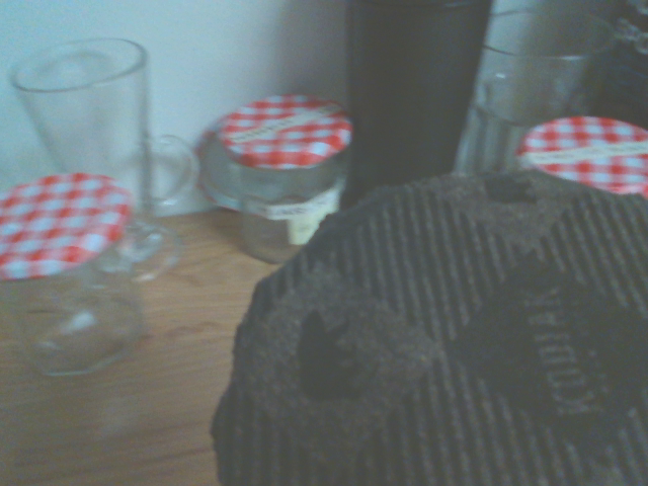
- Pixel (109,211) vs pixel (156,294), which is nearer the lens?
- pixel (109,211)
- Is the gap between the camera and pixel (373,23) smaller than 83 centimeters? Yes or no?
- yes
- Please report the distance between the lens and pixel (358,32). Report lengths in centimeters.
- around 34.5 centimeters
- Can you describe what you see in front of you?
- I see a wooden surface against a pale wall, holding several glass jars with red and white checkered lids, along with a clear glass mug and a tall dark cylindrical object. In the foreground on the right is a dark ribbed fabric item with lettering on it. The picture is somewhat blurry.
- Is the distance from the camera to the dark bottle at (415,92) smaller than the distance from the camera to pixel (224,41)? Yes or no?
- yes
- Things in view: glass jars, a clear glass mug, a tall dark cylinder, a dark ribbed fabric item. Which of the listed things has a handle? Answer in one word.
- Mug
